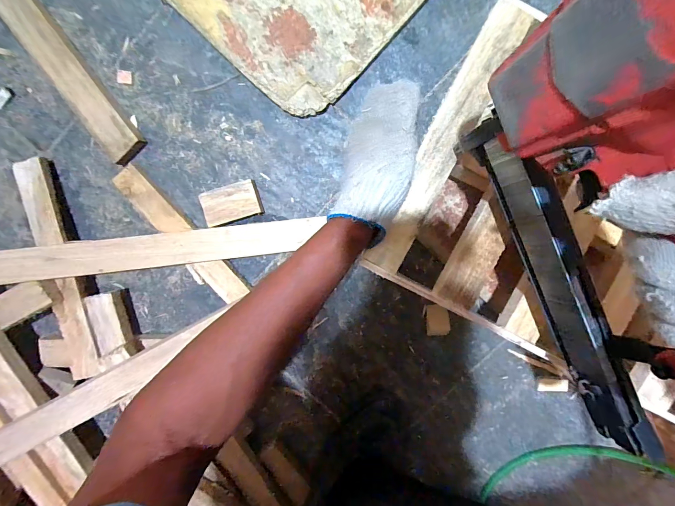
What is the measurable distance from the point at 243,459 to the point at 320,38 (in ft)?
1.783

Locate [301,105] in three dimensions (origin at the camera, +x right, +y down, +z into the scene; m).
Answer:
(-0.042, -0.173, 0.387)

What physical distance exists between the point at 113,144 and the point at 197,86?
4.80 inches

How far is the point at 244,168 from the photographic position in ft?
1.357

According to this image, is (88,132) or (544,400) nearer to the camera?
(88,132)

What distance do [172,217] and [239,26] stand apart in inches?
9.25

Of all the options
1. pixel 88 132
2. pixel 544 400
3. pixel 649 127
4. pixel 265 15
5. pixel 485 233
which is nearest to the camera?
pixel 649 127

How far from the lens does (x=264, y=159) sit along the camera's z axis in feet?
1.357

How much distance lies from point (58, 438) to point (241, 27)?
1.792 ft

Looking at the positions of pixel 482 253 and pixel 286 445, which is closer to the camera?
pixel 482 253

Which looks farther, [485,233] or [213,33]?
[213,33]

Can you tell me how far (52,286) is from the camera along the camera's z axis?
0.397 m

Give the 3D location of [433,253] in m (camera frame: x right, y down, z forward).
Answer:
(0.120, 0.001, 0.411)

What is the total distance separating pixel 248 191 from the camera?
403mm

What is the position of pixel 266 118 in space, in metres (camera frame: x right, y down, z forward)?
(-0.087, -0.166, 0.406)

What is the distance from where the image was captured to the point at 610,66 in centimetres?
13.8

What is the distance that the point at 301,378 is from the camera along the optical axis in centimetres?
45.7

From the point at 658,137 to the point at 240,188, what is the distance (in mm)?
369

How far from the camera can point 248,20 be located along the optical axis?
37.0cm

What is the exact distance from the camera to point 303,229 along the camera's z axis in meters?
0.398

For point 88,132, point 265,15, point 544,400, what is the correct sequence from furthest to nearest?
1. point 544,400
2. point 88,132
3. point 265,15

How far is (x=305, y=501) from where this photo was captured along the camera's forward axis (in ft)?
1.474

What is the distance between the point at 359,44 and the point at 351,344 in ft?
1.221
